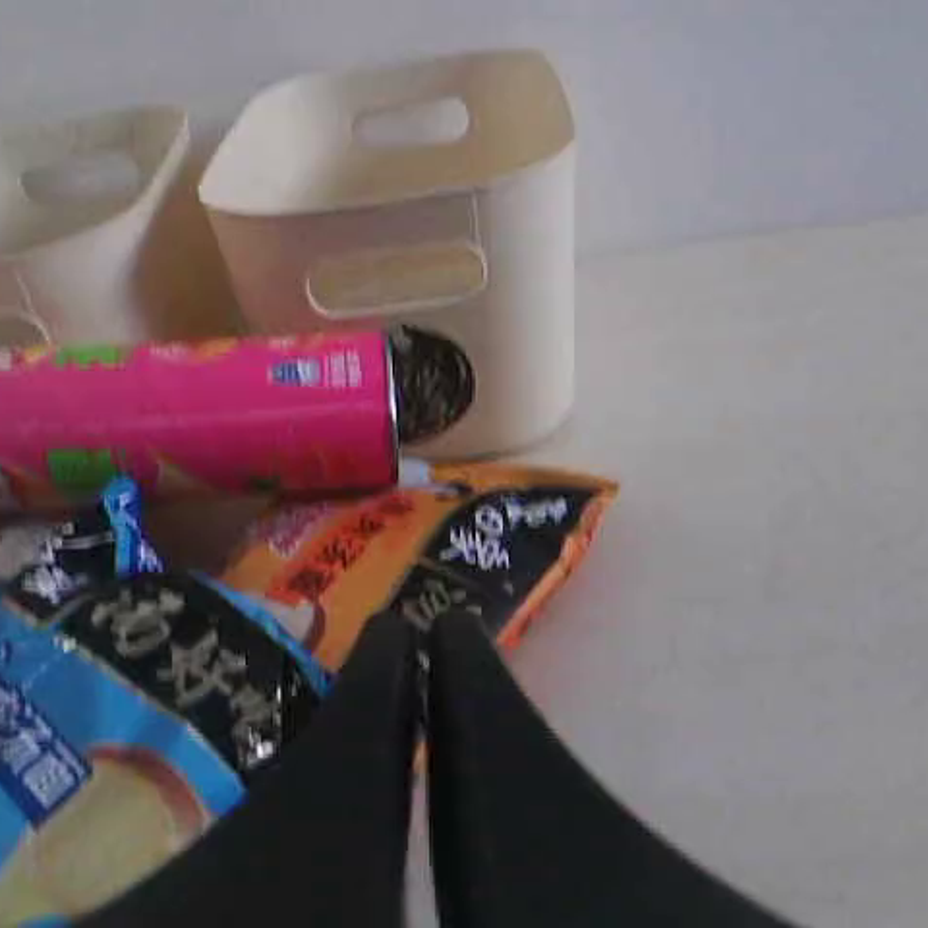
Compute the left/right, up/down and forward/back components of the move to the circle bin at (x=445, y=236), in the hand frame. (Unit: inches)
Right 0.4 in, then up 0.2 in, then forward 12.0 in

